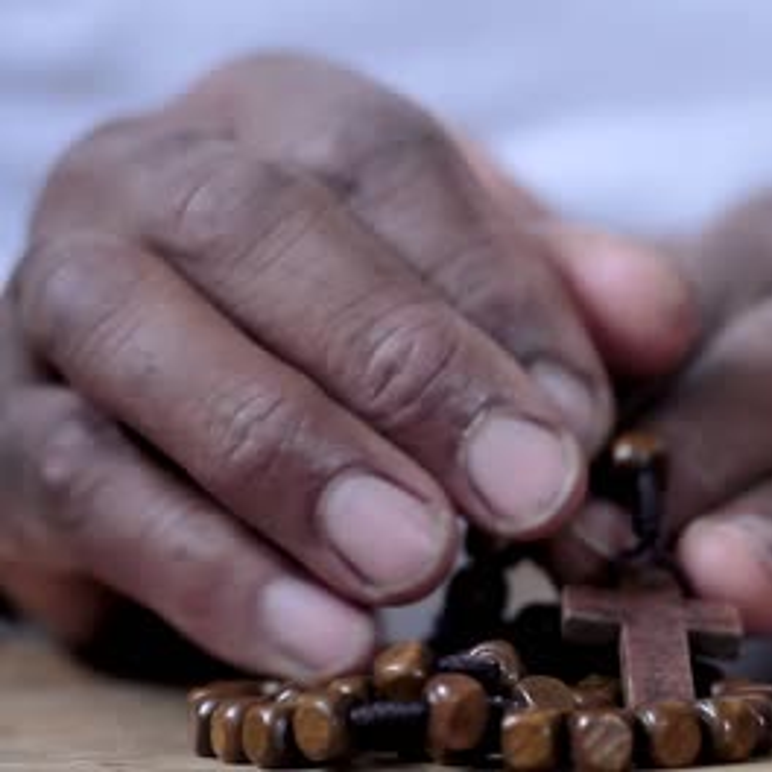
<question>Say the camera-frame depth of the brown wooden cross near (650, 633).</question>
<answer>About 319 mm from the camera.</answer>
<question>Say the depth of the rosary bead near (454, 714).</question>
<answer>About 293 mm from the camera.</answer>
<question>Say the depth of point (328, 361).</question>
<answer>About 328 mm from the camera.</answer>
